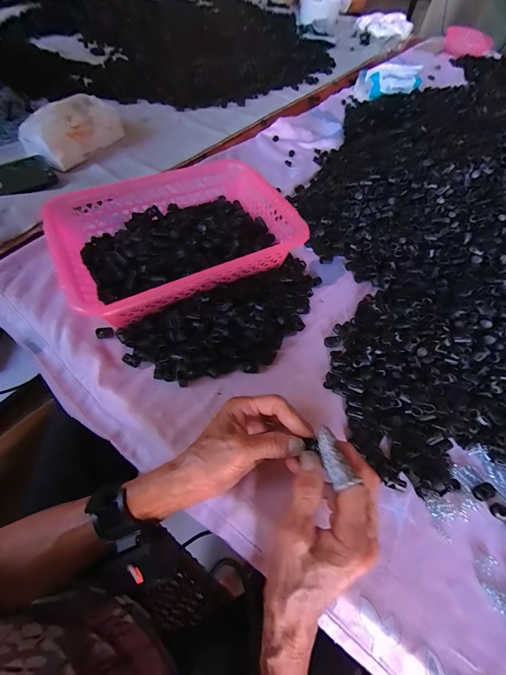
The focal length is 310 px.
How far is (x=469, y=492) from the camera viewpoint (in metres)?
0.315

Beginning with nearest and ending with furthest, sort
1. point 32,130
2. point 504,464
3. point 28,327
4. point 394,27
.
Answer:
point 504,464, point 28,327, point 32,130, point 394,27

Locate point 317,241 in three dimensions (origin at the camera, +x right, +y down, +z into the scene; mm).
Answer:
(105, -156, 506)

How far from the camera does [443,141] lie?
518 mm

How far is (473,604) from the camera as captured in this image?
0.888 feet

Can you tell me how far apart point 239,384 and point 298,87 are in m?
0.909

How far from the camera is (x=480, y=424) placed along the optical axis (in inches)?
13.61

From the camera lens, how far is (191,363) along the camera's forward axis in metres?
0.361

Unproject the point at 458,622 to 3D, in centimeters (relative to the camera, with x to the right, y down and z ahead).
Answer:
(17.6, 24.3, 26.5)

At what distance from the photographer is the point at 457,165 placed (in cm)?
46.6

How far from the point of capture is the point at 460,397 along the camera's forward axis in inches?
14.01

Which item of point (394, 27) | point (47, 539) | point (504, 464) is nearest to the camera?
point (47, 539)

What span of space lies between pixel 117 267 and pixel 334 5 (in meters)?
1.443

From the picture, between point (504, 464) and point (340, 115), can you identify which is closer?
point (504, 464)

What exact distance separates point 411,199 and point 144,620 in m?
0.662

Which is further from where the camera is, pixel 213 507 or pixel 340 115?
pixel 340 115

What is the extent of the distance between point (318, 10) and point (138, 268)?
1.410 m

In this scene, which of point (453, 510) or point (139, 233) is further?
point (139, 233)

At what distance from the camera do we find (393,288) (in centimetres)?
44.7

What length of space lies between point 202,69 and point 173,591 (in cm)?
105.2

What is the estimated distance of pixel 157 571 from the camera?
459mm

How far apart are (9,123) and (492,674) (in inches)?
38.75

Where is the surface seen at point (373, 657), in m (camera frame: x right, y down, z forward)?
(0.100, 0.265, 0.257)
